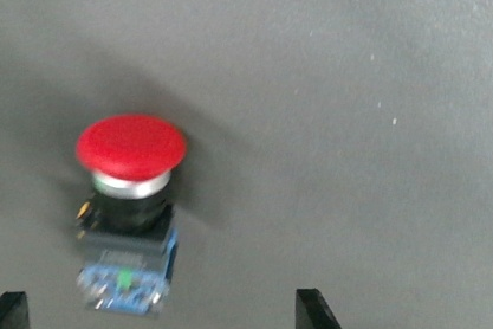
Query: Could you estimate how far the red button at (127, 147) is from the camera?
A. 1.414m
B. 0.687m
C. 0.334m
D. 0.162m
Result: D
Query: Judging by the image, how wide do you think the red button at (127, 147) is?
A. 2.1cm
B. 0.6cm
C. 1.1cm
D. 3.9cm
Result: D
